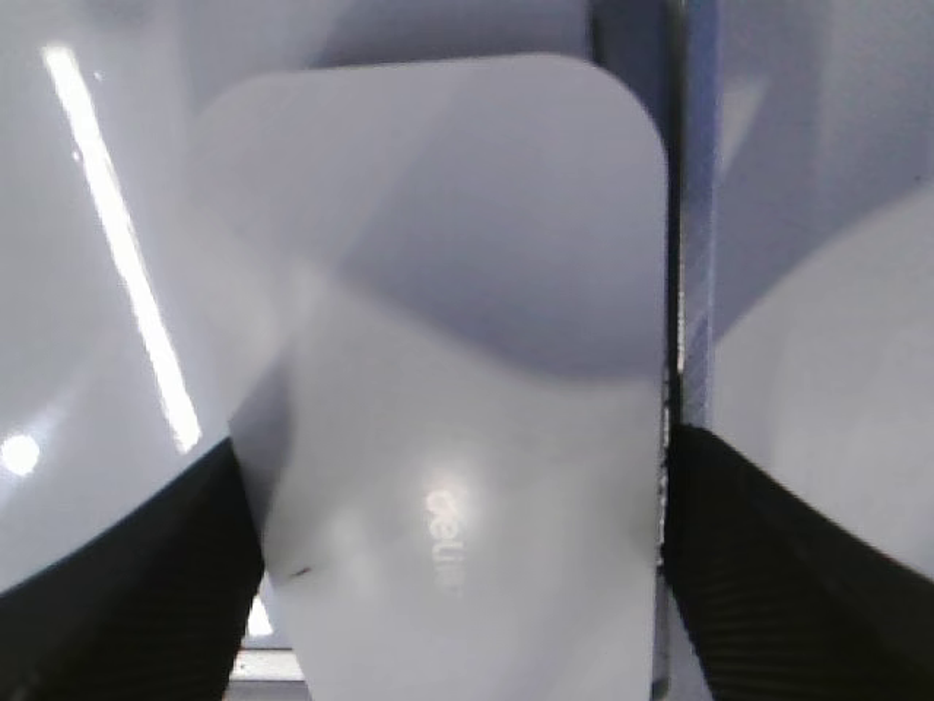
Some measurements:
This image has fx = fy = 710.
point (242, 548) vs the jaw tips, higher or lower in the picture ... lower
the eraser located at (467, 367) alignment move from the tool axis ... right: 0 millimetres, up: 30 millimetres
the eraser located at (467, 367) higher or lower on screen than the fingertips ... higher
